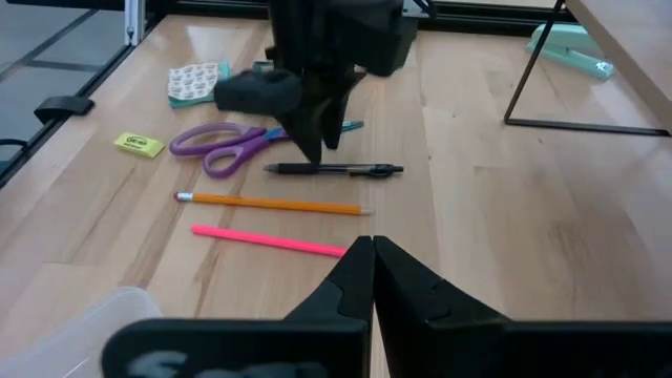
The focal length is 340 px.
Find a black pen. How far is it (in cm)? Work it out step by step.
Location: (381, 171)
Endpoints: (264, 169), (402, 170)
Span in pixels = sqrt((402 - 264)^2 + (170 - 169)^2) = 138 px
Physical span ≈ 14.0 cm
Distance = focal length * physical span / span in pixels = 340 * 14.0 / 138 = 34.5 cm
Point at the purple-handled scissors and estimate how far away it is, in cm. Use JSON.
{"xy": [255, 138], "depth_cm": 36.5}
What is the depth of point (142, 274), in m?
0.271
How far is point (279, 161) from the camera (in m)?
0.355
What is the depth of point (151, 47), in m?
0.499
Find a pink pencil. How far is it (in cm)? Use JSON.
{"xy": [204, 230], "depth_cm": 29.6}
